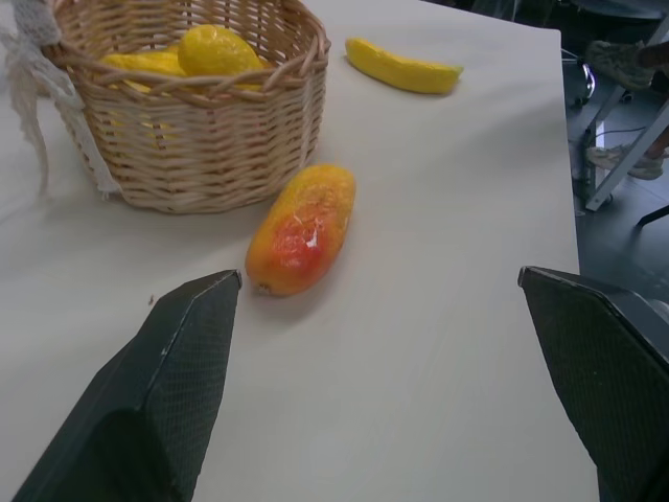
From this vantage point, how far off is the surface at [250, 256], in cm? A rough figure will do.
24
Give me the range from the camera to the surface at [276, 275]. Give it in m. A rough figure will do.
0.23
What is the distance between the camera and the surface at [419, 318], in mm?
248
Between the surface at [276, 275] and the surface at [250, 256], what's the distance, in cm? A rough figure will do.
2
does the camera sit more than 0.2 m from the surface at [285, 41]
yes
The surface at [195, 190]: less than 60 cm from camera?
yes
